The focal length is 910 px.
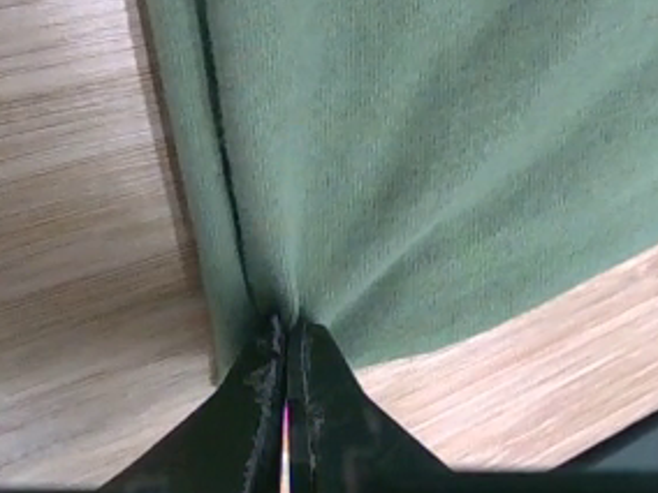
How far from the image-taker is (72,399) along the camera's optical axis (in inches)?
5.33

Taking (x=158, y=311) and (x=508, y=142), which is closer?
(x=158, y=311)

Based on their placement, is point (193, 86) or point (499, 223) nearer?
point (193, 86)

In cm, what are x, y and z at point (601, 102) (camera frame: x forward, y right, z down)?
(17.1, 5.1, -2.7)

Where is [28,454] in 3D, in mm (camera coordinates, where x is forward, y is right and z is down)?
(135, -45, 31)

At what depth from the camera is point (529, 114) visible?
0.159m

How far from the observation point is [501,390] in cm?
20.3

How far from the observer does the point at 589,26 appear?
0.159 metres

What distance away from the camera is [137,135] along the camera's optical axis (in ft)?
0.399

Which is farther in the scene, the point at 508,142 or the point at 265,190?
the point at 508,142

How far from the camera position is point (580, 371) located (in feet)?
0.718

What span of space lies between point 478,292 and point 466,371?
2.3 centimetres

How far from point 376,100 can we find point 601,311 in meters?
0.099

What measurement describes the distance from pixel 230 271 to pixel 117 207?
0.022m

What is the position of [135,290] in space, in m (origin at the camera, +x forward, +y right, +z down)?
(0.133, -0.028, 0.006)

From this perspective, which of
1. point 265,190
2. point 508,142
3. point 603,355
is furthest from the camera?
point 603,355

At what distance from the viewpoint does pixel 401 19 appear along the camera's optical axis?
13.6cm

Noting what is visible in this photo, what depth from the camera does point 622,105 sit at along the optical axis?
0.574 feet

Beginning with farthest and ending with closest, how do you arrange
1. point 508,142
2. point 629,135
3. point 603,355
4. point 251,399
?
point 603,355 > point 629,135 > point 508,142 > point 251,399

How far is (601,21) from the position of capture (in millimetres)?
160

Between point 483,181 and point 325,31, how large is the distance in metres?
0.046

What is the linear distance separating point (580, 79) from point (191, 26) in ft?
0.256
